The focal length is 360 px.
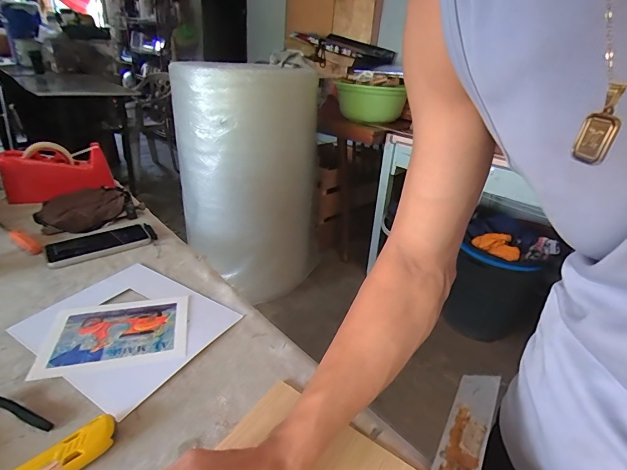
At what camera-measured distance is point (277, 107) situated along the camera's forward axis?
1.546m

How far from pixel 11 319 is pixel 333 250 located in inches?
67.40

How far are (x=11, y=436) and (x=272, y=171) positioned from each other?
1368mm

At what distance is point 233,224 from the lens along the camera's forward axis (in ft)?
5.095

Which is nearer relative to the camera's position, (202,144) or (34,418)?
(34,418)

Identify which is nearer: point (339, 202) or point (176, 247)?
point (176, 247)

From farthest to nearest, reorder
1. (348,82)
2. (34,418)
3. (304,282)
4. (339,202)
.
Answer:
(339,202)
(304,282)
(348,82)
(34,418)

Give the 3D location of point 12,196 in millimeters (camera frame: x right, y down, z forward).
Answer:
(-651, -82, 780)

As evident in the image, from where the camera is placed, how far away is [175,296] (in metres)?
0.537

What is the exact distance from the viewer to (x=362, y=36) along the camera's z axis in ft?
7.958

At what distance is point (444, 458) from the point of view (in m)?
0.334

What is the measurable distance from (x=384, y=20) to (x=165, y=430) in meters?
2.698

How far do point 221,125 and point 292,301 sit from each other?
90.8 cm

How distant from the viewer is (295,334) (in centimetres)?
169.3

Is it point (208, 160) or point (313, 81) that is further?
point (313, 81)

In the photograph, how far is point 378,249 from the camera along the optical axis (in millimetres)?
1828

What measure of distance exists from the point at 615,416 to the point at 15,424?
538 millimetres

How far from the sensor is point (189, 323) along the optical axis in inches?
19.27

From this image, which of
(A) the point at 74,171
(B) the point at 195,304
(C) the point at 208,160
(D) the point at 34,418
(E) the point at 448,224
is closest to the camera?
(E) the point at 448,224

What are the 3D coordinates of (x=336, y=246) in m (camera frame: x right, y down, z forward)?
(0.133, 0.071, 2.137)

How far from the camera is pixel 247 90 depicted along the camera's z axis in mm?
1407

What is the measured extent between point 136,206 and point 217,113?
2.204 feet

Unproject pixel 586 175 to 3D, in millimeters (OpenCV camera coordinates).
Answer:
(149, -33, 197)
